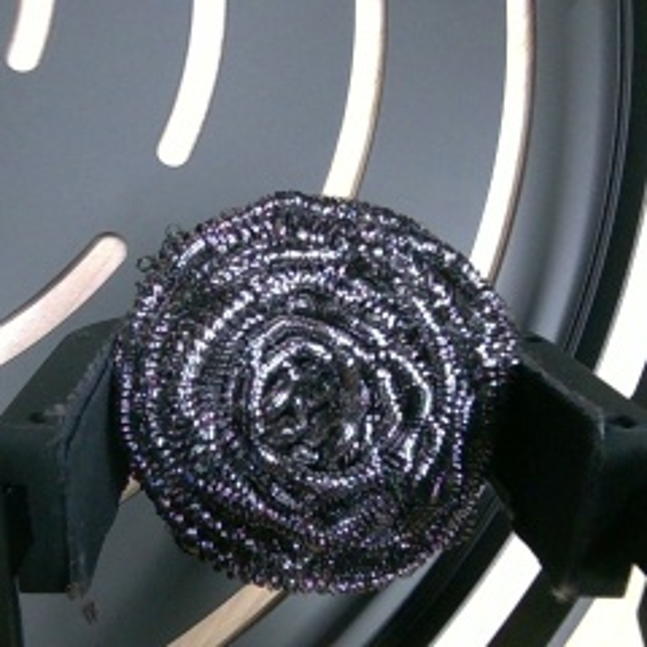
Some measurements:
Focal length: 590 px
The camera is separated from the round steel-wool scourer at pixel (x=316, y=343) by seventy-eight millimetres.
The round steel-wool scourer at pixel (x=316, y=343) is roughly fifty-four millimetres across.
